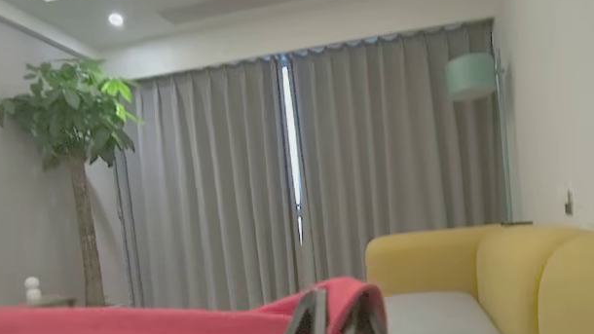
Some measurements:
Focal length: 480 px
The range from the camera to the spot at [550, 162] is 212.7cm.
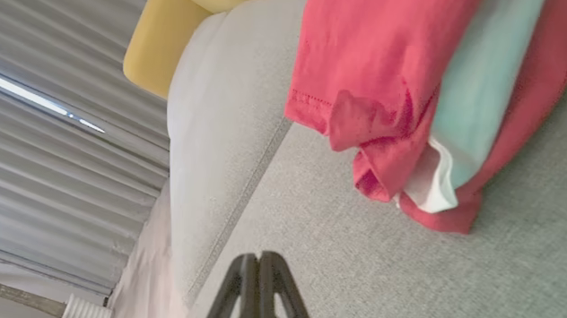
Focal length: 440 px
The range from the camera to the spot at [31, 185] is 355.3cm.
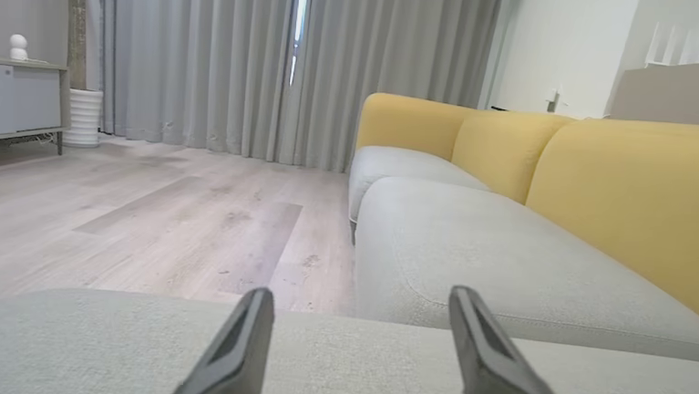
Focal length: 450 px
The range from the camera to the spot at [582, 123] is 151.0cm.
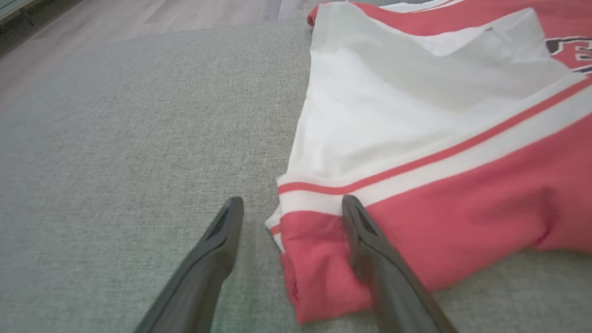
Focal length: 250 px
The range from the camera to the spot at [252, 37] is 22.8cm.
